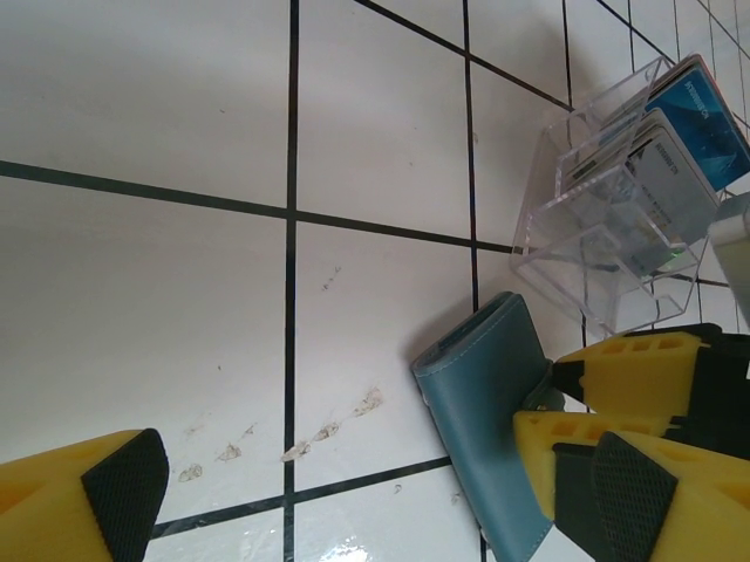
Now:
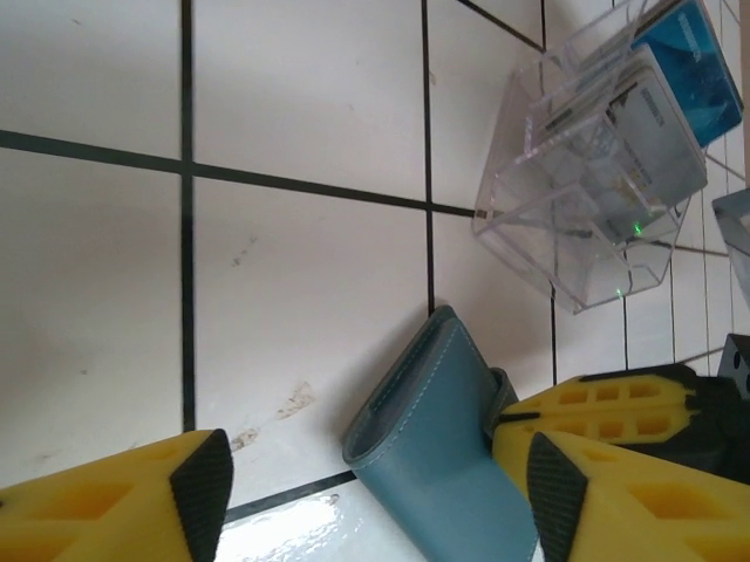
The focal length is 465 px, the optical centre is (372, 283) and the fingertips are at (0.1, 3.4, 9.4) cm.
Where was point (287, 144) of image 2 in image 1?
[363, 194]
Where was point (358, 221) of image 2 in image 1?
[417, 256]
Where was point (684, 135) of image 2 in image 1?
[698, 181]
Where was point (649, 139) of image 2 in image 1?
[666, 185]
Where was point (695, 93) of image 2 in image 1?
[706, 144]
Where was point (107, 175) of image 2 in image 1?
[237, 220]
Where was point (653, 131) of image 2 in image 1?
[669, 178]
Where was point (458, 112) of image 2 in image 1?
[497, 165]
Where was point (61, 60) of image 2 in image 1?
[211, 138]
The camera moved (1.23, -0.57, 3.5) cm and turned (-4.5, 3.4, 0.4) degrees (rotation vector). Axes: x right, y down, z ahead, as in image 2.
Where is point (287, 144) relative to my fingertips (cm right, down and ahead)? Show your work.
Same point in image 1: (363, 194)
Lens distortion: small
With the camera's turn undone = (363, 194) rotated by (4.5, -3.4, -0.4) degrees = (334, 155)
Shift in x = 334 - 287 = 47 px
Pixels from centre = 334 - 372 = -38 px
Depth = (focal length · move right - pixels from centre · move ahead) / shift = (465 · 1.23 - (-38) · 3.5) / 47 = (571.95 - (-133)) / 47 = 704.95 / 47 = 15.0 cm
Right of the camera = (x - centre x) · depth / focal length = (287 - 372) · 15.0 / 465 = -2.7 cm
Down from the camera = (y - centre y) · depth / focal length = (144 - 283) · 15.0 / 465 = -4.5 cm
Offset = (right, down, depth) - fingertips = (-2.7, -4.5, 15.0) - (0.1, 3.4, 9.4) = (-2.8, -7.9, 5.6) cm
Between the fingers? no
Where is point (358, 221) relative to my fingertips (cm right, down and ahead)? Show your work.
Same point in image 1: (417, 256)
Lens distortion: small
With the camera's turn undone = (417, 256) rotated by (4.5, -3.4, -0.4) degrees = (389, 219)
Shift in x = 389 - 358 = 31 px
Pixels from centre = 389 - 372 = 17 px
Depth = (focal length · move right - pixels from centre · move ahead) / shift = (465 · 1.23 - 17 · 3.5) / 31 = (571.95 - 59.5) / 31 = 512.45 / 31 = 16.5 cm
Right of the camera = (x - centre x) · depth / focal length = (358 - 372) · 16.5 / 465 = -0.5 cm
Down from the camera = (y - centre y) · depth / focal length = (221 - 283) · 16.5 / 465 = -2.2 cm
Offset = (right, down, depth) - fingertips = (-0.5, -2.2, 16.5) - (0.1, 3.4, 9.4) = (-0.6, -5.6, 7.1) cm
Between the fingers? no
